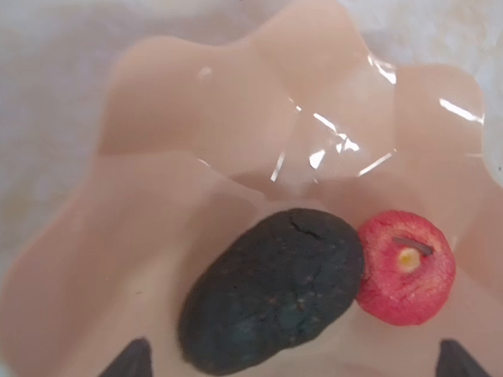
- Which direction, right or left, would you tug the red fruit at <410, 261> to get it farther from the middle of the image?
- right
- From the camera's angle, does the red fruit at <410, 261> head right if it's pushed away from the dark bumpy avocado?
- yes
